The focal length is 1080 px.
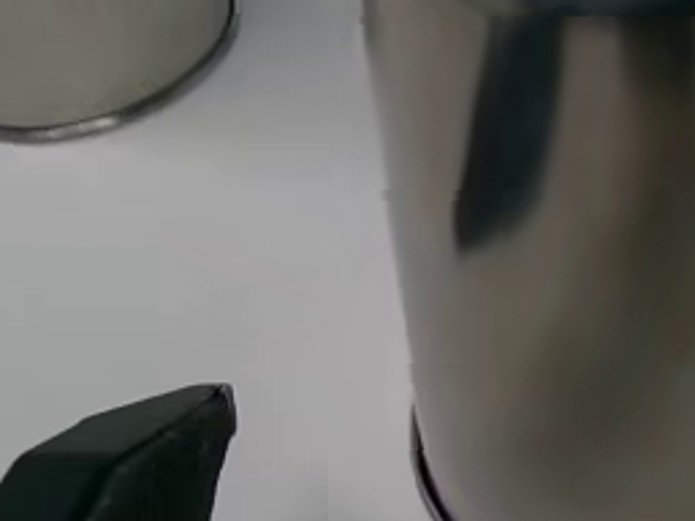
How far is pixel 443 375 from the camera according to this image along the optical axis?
115mm

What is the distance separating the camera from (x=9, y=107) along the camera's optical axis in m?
0.213

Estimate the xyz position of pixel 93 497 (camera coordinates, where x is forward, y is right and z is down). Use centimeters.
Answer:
(7.4, -1.7, 1.6)

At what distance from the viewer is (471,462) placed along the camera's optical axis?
0.396 ft

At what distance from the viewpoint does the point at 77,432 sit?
0.085m

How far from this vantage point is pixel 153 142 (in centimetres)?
20.5

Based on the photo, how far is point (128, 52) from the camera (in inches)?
8.24

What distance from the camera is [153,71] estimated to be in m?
0.213

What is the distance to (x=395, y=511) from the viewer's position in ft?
0.443

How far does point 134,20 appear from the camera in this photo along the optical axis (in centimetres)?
20.7
